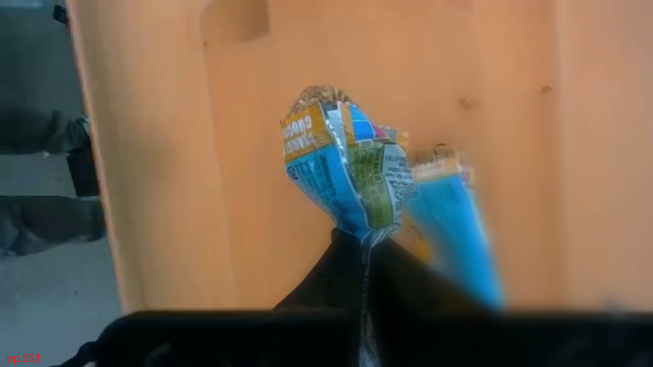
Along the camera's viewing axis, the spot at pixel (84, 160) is 18.8 cm out.
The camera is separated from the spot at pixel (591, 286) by 15.4 cm.
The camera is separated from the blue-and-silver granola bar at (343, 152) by 8.4 cm.
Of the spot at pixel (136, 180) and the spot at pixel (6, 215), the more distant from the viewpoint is the spot at pixel (6, 215).
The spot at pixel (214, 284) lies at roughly 18.3 cm from the camera.
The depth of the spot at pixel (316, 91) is 8.9 cm.
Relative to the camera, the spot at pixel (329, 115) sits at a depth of 8.4 cm.
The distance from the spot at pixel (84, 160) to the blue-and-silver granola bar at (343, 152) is 17.8 cm.
